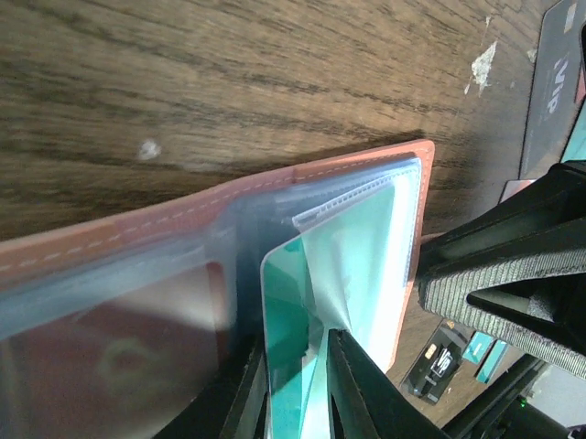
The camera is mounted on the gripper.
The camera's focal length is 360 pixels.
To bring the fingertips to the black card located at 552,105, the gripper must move 13.5 cm to the right, 4.9 cm up and 12.5 cm forward.
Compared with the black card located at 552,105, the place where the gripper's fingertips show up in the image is lower.
